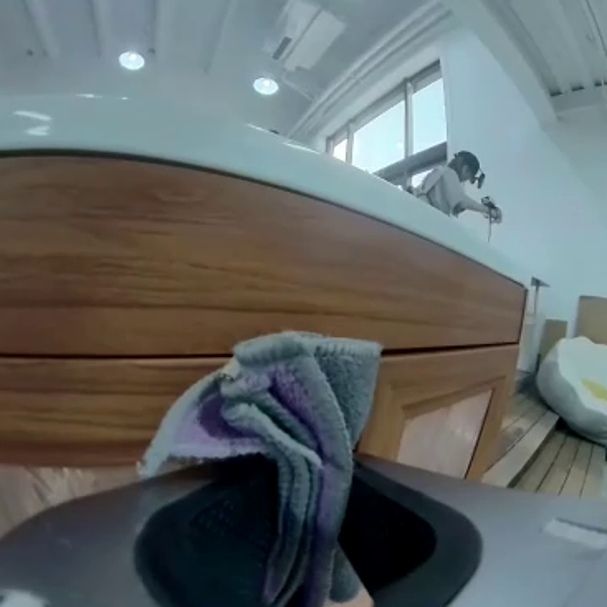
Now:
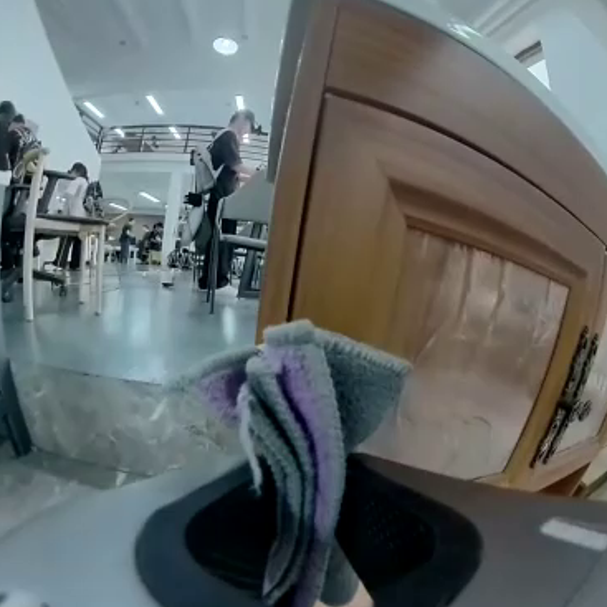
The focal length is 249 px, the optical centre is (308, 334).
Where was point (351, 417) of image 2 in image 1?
on the gripper
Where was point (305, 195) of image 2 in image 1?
moved
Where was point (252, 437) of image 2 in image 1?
moved
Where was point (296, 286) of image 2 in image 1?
moved
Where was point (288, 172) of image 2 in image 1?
moved
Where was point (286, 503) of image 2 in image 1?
on the gripper
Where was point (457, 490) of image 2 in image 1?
on the gripper
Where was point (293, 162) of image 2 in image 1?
moved
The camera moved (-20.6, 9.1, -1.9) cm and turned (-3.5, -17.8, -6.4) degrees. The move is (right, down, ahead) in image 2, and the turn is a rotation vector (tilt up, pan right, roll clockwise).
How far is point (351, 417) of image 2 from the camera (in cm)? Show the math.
Same point in image 1: it moves with the camera, so can't triangulate
Depth ~ 9.1 cm
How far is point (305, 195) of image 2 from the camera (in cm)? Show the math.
Same point in image 1: it moved, so can't triangulate
Depth ~ 9.7 cm
